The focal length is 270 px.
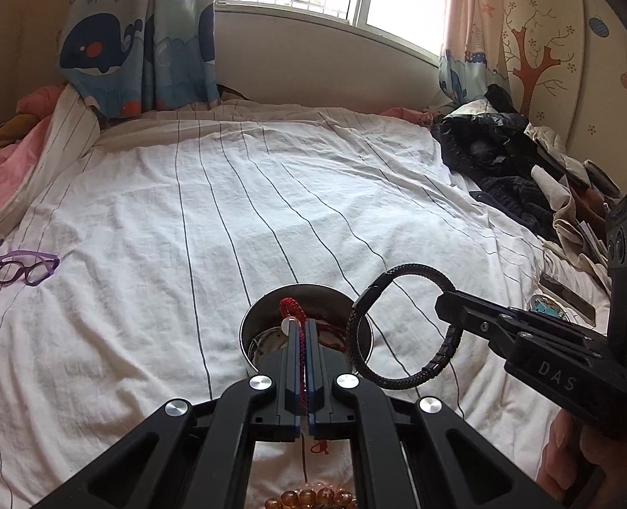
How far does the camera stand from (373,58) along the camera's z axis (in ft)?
3.012

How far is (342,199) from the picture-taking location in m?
0.442

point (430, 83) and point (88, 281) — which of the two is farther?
point (430, 83)

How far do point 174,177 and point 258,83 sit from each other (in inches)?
24.58

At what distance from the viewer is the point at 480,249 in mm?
396

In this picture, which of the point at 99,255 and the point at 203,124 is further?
the point at 203,124

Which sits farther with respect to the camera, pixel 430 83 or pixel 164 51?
pixel 430 83

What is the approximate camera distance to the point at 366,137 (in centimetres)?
75.1

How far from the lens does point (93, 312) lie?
0.176m

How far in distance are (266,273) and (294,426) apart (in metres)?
0.230

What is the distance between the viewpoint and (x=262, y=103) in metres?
0.875

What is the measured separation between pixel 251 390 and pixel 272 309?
0.146 meters

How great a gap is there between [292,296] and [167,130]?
0.588 m

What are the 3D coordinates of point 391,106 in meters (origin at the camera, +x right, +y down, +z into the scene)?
(0.367, -0.686, 1.080)

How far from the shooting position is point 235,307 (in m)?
0.246

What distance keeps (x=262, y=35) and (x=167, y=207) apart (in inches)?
31.24

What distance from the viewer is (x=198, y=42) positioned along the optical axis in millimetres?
579

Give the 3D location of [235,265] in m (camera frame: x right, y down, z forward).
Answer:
(-0.085, 0.012, 0.285)

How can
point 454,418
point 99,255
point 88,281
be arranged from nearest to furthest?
point 454,418 → point 88,281 → point 99,255

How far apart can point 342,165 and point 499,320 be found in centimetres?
55.1

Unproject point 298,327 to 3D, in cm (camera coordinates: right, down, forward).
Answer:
(-0.6, 3.2, 11.6)

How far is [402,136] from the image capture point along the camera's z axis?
0.841 m

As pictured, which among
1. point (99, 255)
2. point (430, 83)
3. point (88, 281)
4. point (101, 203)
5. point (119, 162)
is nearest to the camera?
point (88, 281)
